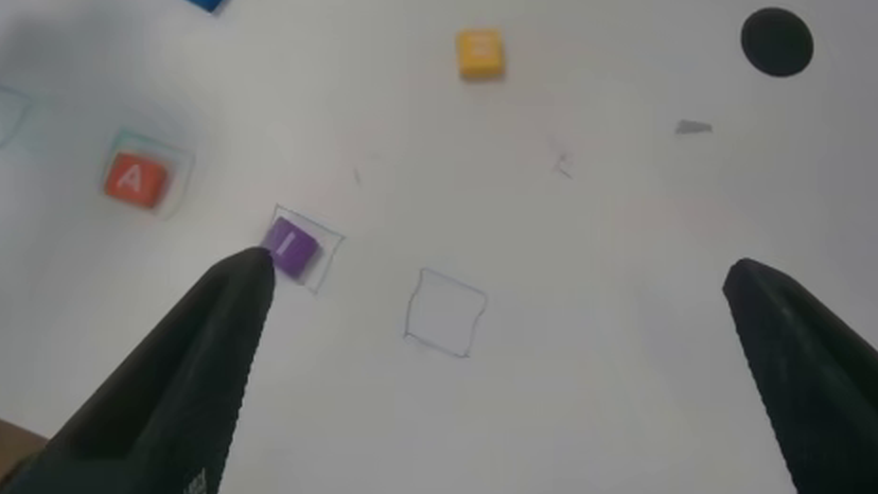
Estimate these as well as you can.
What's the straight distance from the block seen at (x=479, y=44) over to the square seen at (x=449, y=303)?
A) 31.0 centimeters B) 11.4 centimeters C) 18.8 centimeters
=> C
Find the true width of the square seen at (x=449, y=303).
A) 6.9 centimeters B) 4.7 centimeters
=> B
